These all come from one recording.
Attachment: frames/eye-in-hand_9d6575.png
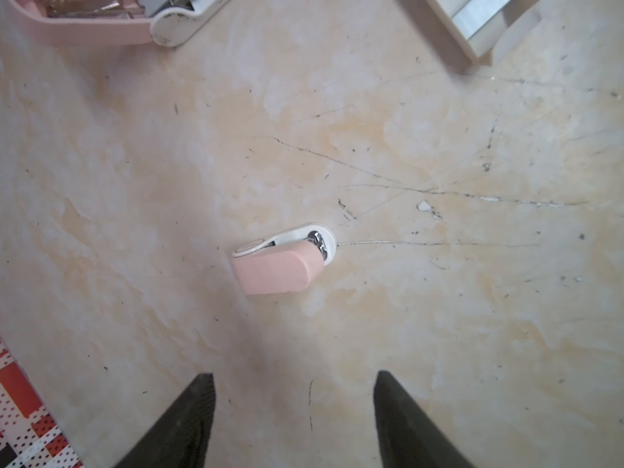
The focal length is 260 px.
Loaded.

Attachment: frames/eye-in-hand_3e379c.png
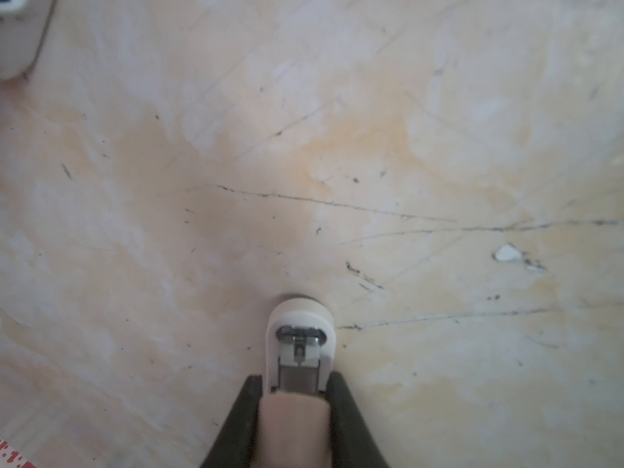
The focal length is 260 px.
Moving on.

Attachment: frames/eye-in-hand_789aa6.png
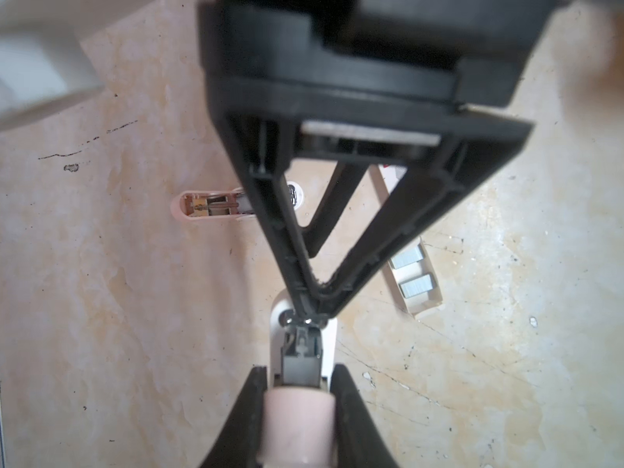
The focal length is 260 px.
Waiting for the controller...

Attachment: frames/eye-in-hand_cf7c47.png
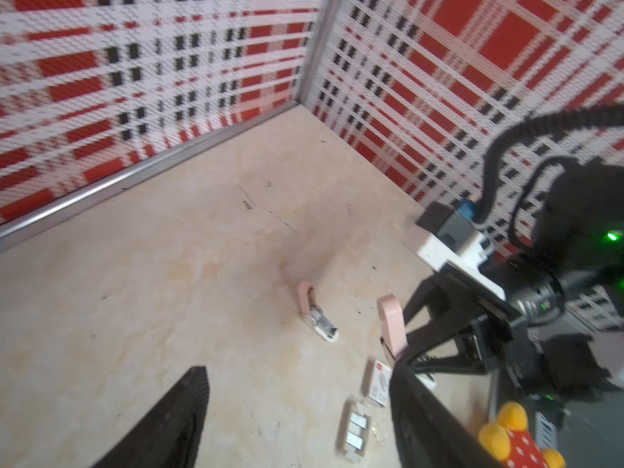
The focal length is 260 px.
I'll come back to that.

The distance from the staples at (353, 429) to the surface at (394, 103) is 67.6 cm.
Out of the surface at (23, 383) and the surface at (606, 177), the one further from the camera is the surface at (23, 383).
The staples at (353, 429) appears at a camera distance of 38.4 cm.
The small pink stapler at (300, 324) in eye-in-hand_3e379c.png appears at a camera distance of 10.1 cm.
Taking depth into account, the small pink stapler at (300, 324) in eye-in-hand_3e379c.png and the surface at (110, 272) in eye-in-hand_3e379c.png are 10.2 cm apart.
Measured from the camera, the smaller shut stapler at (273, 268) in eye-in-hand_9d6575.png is 14.4 cm away.
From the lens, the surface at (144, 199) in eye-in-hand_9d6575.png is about 19.9 cm away.
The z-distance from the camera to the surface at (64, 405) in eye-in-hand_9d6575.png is 30.0 cm.
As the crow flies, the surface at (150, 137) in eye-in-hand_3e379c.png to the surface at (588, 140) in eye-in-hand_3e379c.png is 13.1 cm.
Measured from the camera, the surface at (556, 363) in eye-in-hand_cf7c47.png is 45.5 cm away.
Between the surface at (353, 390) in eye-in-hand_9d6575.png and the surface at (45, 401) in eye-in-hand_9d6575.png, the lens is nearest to the surface at (353, 390) in eye-in-hand_9d6575.png.
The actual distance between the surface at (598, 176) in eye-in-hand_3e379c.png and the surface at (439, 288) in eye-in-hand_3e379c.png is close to 4.9 cm.
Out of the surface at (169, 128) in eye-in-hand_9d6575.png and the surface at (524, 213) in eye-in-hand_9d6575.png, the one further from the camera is the surface at (169, 128) in eye-in-hand_9d6575.png.
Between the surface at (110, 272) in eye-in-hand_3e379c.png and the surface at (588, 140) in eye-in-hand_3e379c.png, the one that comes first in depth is the surface at (588, 140) in eye-in-hand_3e379c.png.
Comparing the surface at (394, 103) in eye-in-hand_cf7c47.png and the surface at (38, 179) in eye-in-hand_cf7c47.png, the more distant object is the surface at (394, 103) in eye-in-hand_cf7c47.png.
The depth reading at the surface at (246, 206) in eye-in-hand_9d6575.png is 18.2 cm.
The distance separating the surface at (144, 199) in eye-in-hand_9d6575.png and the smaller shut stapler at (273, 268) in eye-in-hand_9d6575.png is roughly 13.0 cm.
